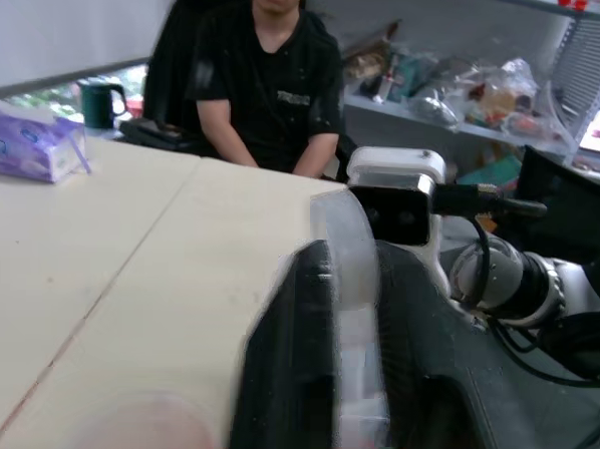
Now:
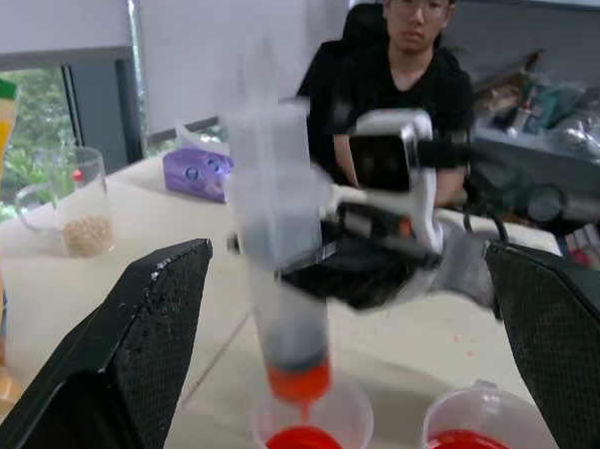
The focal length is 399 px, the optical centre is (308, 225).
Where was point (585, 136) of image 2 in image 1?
[440, 104]
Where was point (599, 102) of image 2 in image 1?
[450, 72]
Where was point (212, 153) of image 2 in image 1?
[26, 121]
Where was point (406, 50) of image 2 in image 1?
[271, 11]
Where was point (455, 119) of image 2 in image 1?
[324, 85]
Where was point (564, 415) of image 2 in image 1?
on the gripper
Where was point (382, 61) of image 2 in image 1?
[245, 19]
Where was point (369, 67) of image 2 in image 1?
[232, 25]
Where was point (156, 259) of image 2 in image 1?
on the gripper
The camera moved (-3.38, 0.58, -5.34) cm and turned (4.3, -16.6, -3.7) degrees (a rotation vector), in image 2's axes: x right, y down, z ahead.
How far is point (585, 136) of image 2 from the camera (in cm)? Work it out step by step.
Same point in image 1: (440, 104)
Lens distortion: small
Without the rotation = (440, 104) rotated by (-4.3, 16.6, 3.7) degrees = (590, 134)
Shift in x = 590 − 585 = 5 px, too small to triangulate
Depth ≈ 130.4 cm
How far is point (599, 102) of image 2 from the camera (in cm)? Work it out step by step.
Same point in image 1: (450, 72)
Lens distortion: small
Without the rotation = (450, 72) rotated by (-4.3, 16.6, 3.7) degrees = (604, 98)
Shift in x = 604 − 599 = 5 px, too small to triangulate
Depth ≈ 132.6 cm
